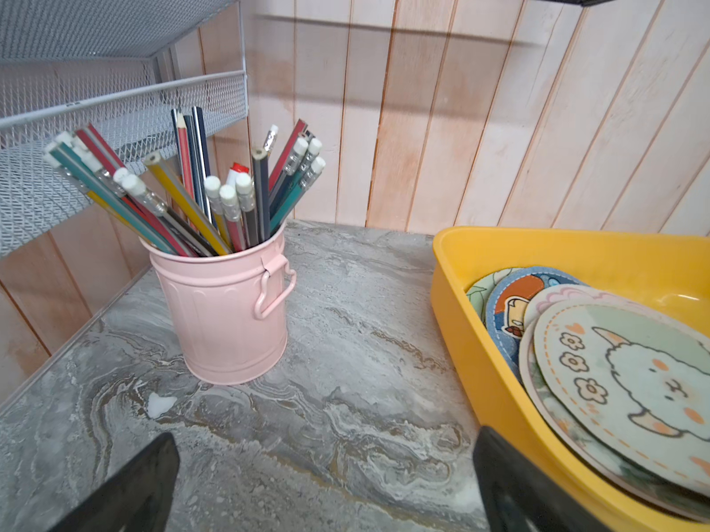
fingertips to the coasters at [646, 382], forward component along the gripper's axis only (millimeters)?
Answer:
100 millimetres
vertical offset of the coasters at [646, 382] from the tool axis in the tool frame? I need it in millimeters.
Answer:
83 millimetres down
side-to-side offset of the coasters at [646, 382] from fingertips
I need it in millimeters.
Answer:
238 millimetres right
